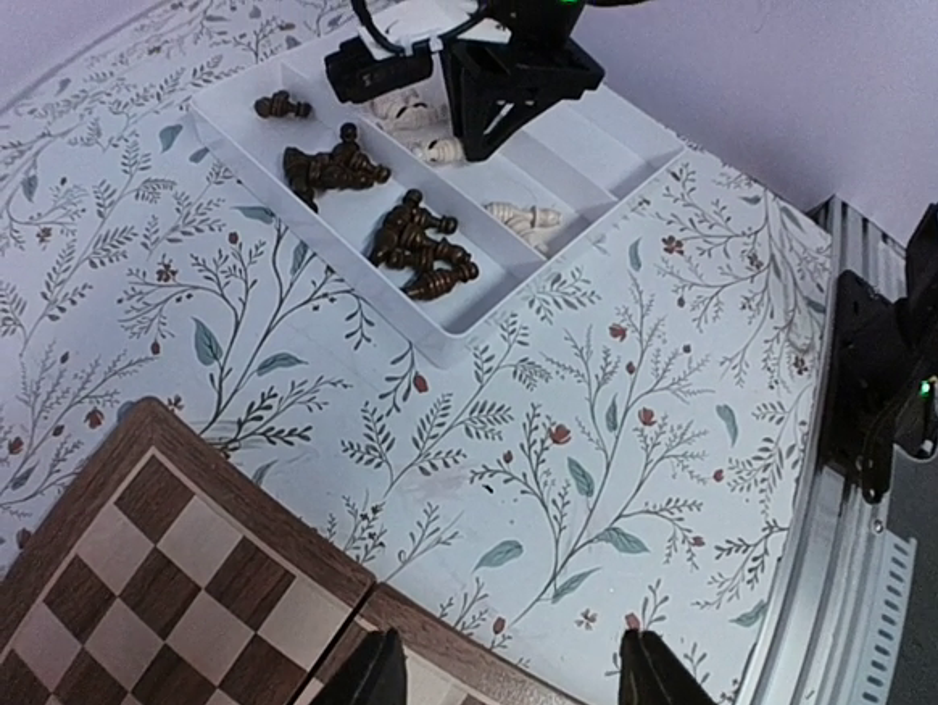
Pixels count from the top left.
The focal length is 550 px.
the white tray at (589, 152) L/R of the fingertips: right
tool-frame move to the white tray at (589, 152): 0.059 m to the right, then 0.073 m up, then 0.377 m forward
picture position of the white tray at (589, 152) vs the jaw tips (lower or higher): higher
